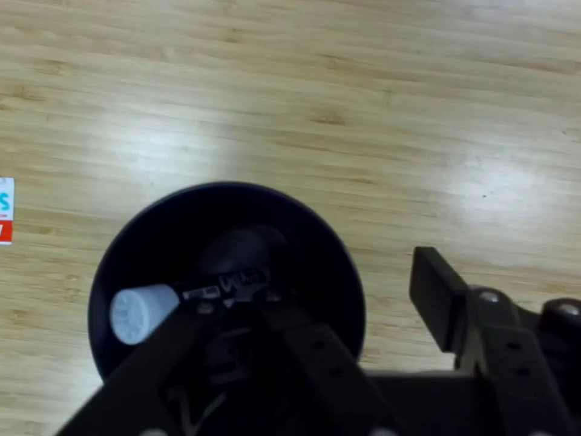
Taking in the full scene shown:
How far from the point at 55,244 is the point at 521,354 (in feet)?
0.783

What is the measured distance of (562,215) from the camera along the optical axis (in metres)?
0.273

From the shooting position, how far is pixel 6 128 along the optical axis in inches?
9.63

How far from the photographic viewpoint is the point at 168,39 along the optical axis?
0.251 meters

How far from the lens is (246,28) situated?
254 mm

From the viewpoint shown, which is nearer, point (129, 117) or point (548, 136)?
point (129, 117)

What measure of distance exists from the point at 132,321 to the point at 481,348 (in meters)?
0.108

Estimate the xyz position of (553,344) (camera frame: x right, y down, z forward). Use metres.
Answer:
(0.067, 0.032, 0.116)

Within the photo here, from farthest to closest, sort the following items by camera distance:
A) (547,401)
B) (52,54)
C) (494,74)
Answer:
(494,74) → (52,54) → (547,401)

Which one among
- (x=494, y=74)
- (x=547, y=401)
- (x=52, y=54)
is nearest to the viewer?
(x=547, y=401)

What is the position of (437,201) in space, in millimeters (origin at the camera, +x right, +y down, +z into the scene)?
(87, -10, 266)

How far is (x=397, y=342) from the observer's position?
10.51 inches

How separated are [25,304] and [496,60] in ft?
1.009

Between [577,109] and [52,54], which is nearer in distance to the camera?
[52,54]

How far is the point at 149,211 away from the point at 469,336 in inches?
3.86

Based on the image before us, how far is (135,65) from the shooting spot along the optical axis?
0.819 ft

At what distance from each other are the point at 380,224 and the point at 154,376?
193 millimetres

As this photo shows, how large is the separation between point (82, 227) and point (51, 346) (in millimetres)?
70

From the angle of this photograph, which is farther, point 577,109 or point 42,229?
point 577,109

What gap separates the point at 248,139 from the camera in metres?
0.256

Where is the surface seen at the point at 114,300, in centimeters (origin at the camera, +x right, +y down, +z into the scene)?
(-6.1, 2.8, 15.1)

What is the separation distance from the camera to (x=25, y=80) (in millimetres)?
245

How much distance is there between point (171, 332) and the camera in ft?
0.346
